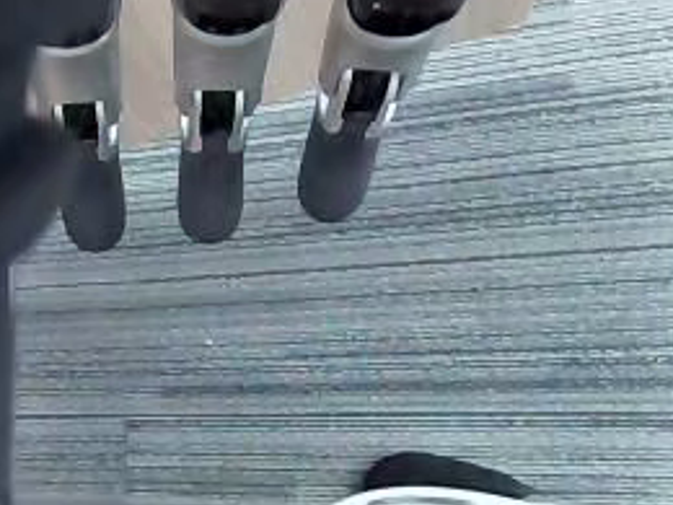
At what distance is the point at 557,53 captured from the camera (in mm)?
675

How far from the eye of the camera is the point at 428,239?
64.4 cm

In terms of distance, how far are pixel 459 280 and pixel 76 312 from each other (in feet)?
1.017

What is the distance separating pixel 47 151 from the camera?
0.063 metres

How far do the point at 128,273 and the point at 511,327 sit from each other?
0.302 meters

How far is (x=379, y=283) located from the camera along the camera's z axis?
63.8 cm

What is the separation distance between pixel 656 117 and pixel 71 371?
472 millimetres

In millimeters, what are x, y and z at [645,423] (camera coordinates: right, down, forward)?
(203, 119, 593)

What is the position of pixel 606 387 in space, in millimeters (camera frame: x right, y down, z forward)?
(180, 96, 602)

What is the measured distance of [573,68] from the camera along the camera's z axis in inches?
26.38

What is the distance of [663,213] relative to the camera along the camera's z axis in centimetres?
63.2

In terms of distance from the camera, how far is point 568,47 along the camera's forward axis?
675 mm

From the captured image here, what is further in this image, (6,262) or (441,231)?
(441,231)

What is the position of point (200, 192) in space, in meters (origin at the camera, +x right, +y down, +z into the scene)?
(-0.030, -0.014, 0.179)

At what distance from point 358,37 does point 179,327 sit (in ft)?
1.741

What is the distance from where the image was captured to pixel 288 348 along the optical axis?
2.071 feet

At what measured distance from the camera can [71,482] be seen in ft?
2.026

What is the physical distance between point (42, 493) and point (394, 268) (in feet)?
1.125

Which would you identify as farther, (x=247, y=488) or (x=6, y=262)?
(x=247, y=488)

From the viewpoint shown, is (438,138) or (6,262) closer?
(6,262)

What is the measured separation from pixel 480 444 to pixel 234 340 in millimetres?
198
